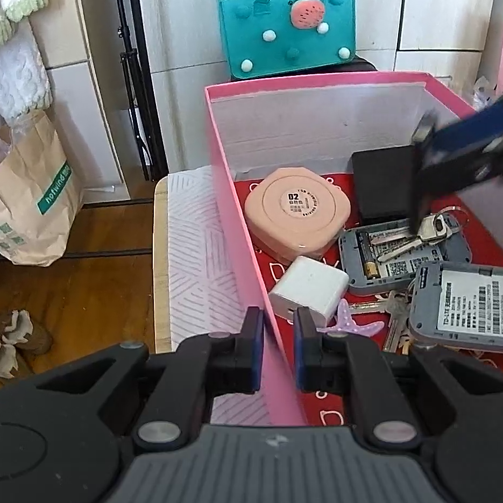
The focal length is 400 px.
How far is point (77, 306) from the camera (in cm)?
106.1
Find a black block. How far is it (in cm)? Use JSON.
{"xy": [382, 184], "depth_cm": 34.2}
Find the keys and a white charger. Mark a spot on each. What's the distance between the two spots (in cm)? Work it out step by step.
Keys: pixel (432, 229), depth: about 28.8 cm
White charger: pixel (309, 291), depth: about 26.3 cm
Offset across the image: about 10.4 cm
Depth offset = 28.8 - 26.3 = 2.5 cm
Straight-line distance = sqrt(offset across the image^2 + depth offset^2) = sqrt(10.4^2 + 2.5^2) = 10.7 cm
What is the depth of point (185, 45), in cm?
94.1
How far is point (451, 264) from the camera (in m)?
0.242
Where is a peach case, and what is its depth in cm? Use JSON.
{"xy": [296, 213], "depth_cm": 30.3}
